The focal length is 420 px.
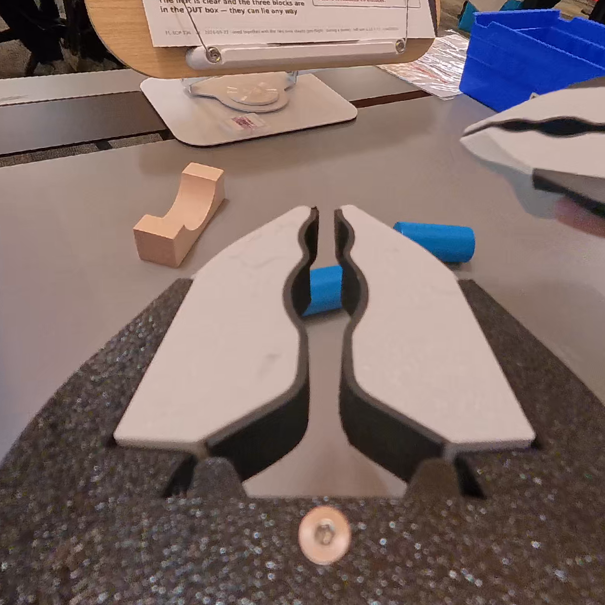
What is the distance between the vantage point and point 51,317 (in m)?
0.28

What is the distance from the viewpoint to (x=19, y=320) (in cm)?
27.3

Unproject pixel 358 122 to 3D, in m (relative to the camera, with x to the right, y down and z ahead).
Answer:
(0.070, -0.222, 0.483)

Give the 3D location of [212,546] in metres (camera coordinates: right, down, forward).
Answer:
(-0.010, 0.027, 0.053)

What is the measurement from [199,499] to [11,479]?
0.091 ft

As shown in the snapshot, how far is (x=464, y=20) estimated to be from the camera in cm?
313.1

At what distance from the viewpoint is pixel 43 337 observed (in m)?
0.27

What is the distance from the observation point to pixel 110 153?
0.39 metres

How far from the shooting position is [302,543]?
0.05 meters

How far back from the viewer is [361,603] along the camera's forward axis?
4.8 cm

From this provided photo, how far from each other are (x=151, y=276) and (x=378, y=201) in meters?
0.21

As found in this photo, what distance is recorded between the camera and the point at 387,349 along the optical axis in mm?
79

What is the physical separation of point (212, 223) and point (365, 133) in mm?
233

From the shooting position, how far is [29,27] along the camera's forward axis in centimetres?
160.5

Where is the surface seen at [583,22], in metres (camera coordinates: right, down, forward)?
(0.427, -0.425, 0.560)
